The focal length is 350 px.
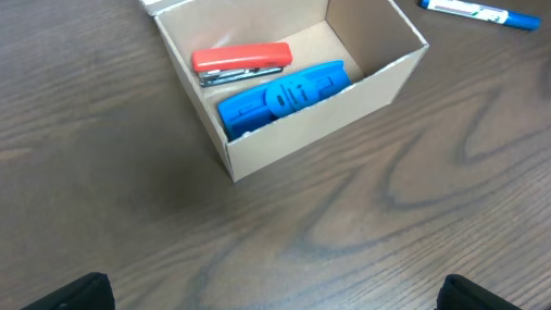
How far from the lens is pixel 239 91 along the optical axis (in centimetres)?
38.6

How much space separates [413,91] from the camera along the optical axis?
394 mm

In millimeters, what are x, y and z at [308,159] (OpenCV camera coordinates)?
(33, 5, 362)

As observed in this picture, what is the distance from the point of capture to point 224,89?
15.22 inches

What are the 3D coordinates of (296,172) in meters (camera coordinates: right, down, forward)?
(0.021, 0.018, 0.356)

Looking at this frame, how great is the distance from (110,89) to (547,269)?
1.561 ft

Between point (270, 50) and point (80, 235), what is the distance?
260 millimetres

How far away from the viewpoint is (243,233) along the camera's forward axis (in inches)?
13.11

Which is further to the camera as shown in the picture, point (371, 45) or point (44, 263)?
point (371, 45)

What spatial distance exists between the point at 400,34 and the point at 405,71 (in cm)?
3.3

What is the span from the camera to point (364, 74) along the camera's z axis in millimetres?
401

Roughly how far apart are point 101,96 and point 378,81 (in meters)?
0.288

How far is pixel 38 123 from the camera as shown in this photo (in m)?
0.368

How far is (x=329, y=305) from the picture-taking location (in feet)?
1.023

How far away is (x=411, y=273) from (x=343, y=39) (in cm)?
26.1

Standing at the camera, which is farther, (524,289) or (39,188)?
(39,188)

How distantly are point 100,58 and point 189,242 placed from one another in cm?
23.5

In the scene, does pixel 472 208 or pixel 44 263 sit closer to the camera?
pixel 44 263

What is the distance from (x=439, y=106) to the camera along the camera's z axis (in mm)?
389

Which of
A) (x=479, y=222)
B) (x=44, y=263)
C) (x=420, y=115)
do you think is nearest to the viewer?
(x=44, y=263)

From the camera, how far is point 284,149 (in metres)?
0.343

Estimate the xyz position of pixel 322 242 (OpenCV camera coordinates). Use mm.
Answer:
(44, 82, 332)

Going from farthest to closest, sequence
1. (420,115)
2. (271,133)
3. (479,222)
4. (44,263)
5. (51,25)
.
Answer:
1. (51,25)
2. (420,115)
3. (479,222)
4. (44,263)
5. (271,133)
